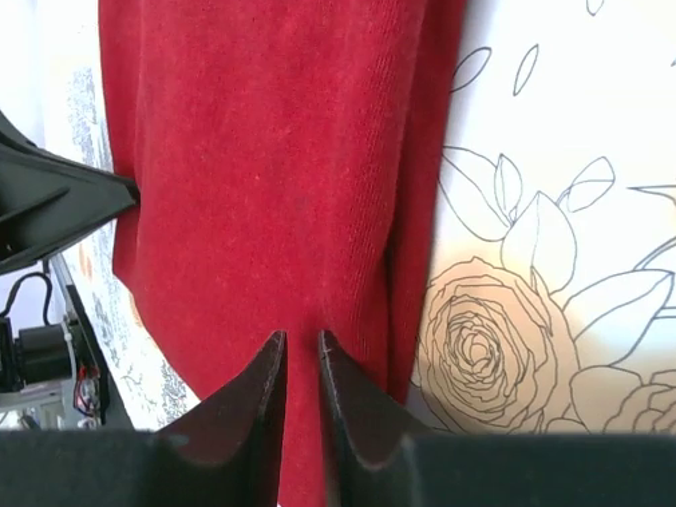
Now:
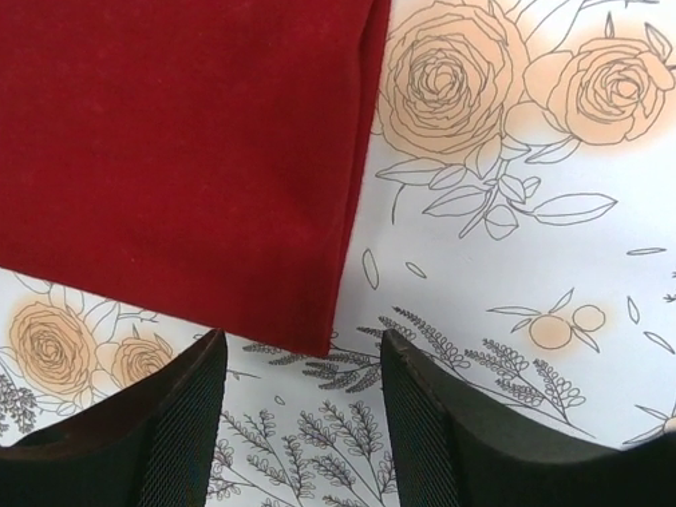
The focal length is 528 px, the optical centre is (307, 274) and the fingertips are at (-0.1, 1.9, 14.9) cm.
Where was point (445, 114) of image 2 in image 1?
[479, 393]
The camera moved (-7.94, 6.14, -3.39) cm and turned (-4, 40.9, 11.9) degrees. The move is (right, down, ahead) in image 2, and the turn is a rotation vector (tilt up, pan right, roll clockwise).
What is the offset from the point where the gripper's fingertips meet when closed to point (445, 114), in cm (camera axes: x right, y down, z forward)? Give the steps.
In image 1: (479, 393)
Lens distortion: small
Without the rotation = (479, 393) rotated by (4, -40.9, -11.9) degrees = (106, 358)
Shift in x = 106 - 445 = -339 px
Pixels from centre = 106 - 307 = -201 px
Depth = (focal length * move right - pixels from centre * move ahead) / shift = (528 * (-7.94) - (-201) * (-3.39)) / (-339) = (-4192.32 - 681.39) / (-339) = -4873.71 / (-339) = 14.4 cm
Right of the camera = (x - centre x) * depth / focal length = (445 - 307) * 14.4 / 528 = 3.8 cm
Down from the camera = (y - centre y) * depth / focal length = (114 - 274) * 14.4 / 528 = -4.4 cm
Offset = (right, down, depth) - fingertips = (3.8, -4.4, 14.4) - (-0.1, 1.9, 14.9) = (3.9, -6.3, -0.5) cm
Between the fingers? no
